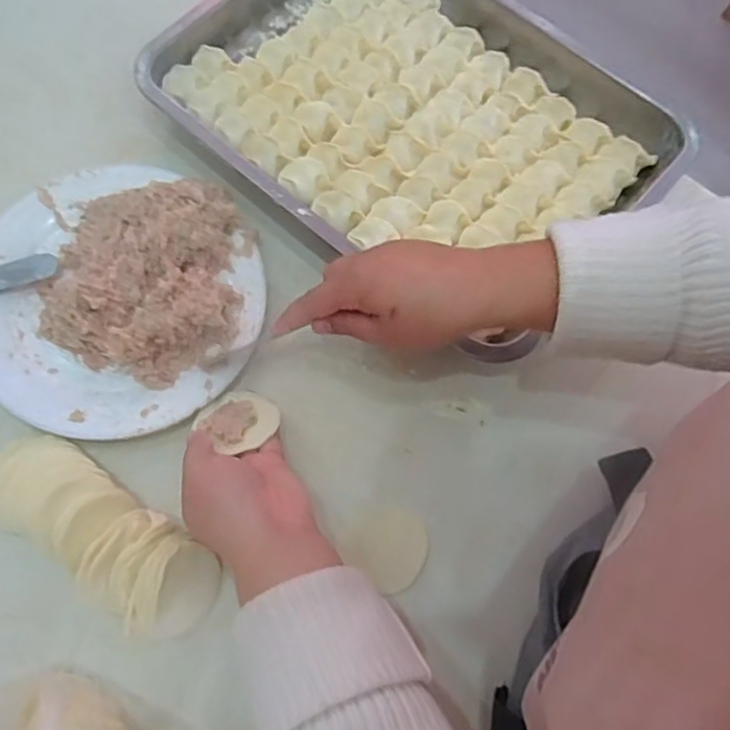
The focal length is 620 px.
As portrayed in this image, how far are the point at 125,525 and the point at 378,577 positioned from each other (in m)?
0.174

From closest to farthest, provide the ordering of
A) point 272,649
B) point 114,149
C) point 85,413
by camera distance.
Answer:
1. point 272,649
2. point 85,413
3. point 114,149

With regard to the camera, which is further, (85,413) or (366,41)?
(366,41)

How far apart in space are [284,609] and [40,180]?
433 millimetres

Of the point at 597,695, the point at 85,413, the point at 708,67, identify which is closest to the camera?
the point at 597,695

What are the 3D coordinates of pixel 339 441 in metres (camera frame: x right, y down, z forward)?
(-0.021, 0.057, 0.458)

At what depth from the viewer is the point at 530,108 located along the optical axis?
555 millimetres

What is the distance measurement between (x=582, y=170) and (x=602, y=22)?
4.936 feet

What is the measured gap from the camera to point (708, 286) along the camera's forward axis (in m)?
0.341

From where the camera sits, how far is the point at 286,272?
502 mm

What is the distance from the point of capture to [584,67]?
1.841 ft

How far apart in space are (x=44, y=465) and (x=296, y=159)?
309 mm

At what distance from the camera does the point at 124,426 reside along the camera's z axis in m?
0.424

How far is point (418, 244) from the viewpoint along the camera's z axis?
1.304 ft

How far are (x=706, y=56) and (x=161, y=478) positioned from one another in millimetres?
1868

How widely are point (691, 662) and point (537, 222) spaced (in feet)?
1.261

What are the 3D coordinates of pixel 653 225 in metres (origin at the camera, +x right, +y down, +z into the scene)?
(0.155, -0.076, 0.360)

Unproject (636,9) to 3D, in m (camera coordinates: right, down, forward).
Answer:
(0.717, -0.954, 1.779)

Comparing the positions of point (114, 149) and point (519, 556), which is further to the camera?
point (114, 149)

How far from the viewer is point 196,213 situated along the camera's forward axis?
46.5 centimetres

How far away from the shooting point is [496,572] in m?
0.437

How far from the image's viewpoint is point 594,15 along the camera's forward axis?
1.775m

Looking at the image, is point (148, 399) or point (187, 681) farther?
point (148, 399)
